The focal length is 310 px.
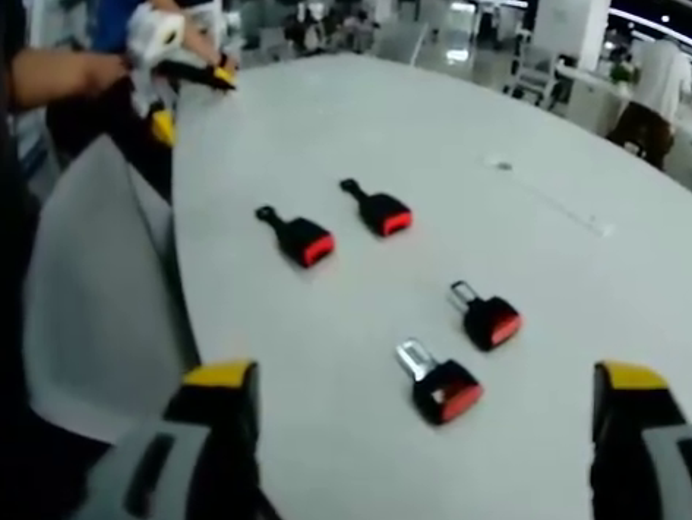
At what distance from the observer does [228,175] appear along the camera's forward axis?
0.569m

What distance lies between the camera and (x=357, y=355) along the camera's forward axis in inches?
11.72

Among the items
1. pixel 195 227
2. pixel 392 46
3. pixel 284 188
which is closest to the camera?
pixel 195 227

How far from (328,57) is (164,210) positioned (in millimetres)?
1637

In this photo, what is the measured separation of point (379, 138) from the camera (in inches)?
25.85

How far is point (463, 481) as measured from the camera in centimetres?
19.8

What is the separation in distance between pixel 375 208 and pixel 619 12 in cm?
579.7

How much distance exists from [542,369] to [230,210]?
1.604 ft

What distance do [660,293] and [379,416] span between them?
460 mm

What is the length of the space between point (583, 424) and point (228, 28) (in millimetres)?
6188

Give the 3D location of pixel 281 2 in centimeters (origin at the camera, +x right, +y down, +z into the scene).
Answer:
(-144.3, -450.8, 407.5)

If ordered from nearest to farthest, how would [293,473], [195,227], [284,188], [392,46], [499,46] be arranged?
[293,473]
[195,227]
[284,188]
[392,46]
[499,46]

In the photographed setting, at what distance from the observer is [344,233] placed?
428 millimetres

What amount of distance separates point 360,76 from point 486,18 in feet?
15.261

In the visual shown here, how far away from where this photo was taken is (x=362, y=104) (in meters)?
0.851

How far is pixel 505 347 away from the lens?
0.284 meters

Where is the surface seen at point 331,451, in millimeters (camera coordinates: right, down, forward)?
(-20, 164, 230)

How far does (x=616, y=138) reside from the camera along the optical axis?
5.912 feet

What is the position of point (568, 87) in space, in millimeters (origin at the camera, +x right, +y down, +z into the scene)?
(2361, -1894, 2344)

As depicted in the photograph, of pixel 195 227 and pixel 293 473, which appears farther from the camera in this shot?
pixel 195 227

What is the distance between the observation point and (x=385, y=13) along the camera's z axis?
13.807 feet

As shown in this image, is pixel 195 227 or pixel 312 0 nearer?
pixel 195 227

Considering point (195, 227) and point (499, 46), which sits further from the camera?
point (499, 46)
